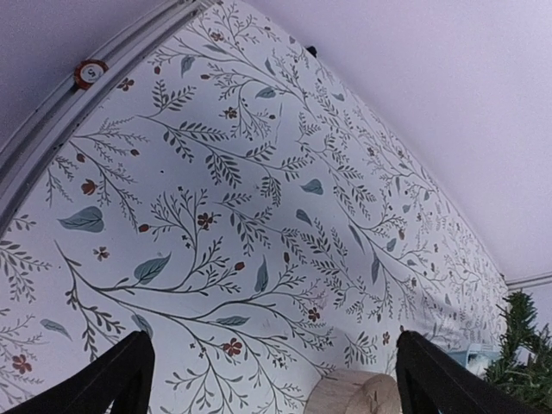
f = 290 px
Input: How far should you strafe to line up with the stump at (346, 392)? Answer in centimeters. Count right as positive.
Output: 6.5
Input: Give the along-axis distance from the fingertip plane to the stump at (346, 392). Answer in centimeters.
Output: 6.4
